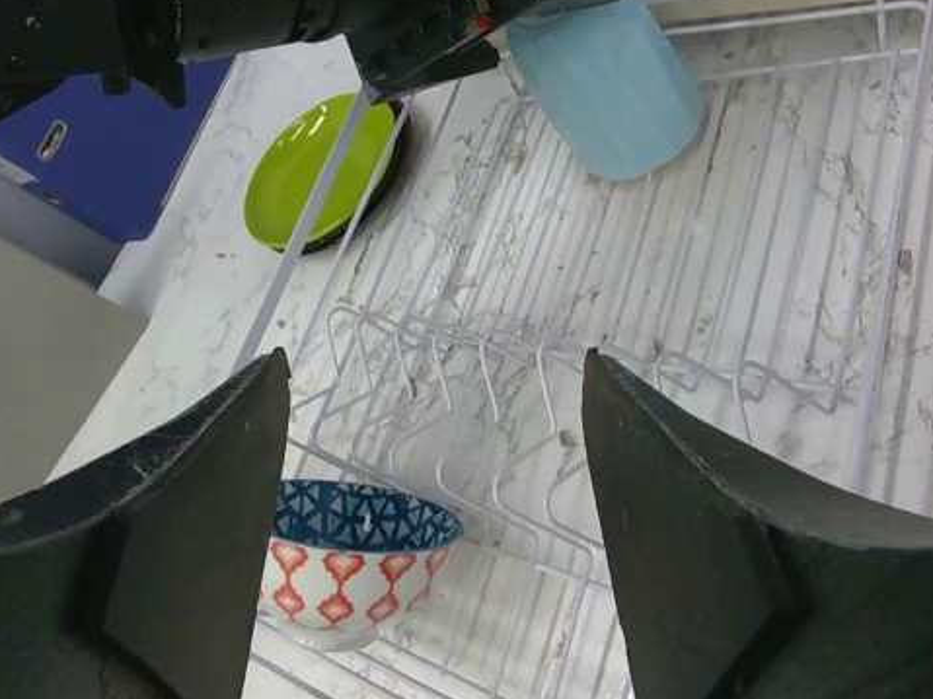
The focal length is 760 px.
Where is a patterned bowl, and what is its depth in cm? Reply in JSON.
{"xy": [384, 557], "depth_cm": 31.7}
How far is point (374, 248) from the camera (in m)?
0.57
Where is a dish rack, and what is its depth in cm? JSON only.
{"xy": [735, 275], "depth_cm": 40.8}
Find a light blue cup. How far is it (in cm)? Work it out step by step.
Pixel: (606, 76)
Edges: (550, 118), (669, 41)
Apparent span = sqrt((669 - 550)^2 + (118 - 41)^2) = 142 px
True span: about 7.4 cm
Depth = focal length * true span / apparent span = 760 * 7.4 / 142 = 39.6 cm
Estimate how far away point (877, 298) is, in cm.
36.2
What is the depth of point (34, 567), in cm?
5.7
